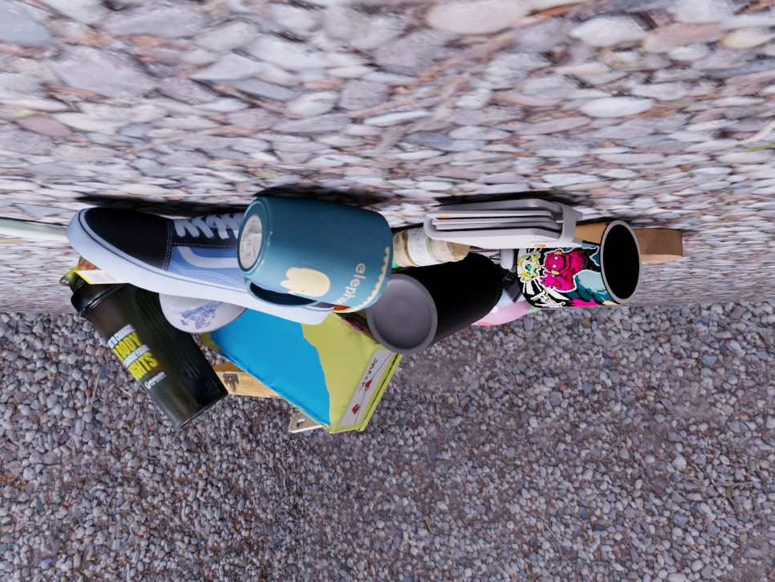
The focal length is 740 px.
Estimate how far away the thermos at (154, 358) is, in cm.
86.7
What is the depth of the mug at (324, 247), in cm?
60.0
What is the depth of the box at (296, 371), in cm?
86.4
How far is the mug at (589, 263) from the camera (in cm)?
76.2
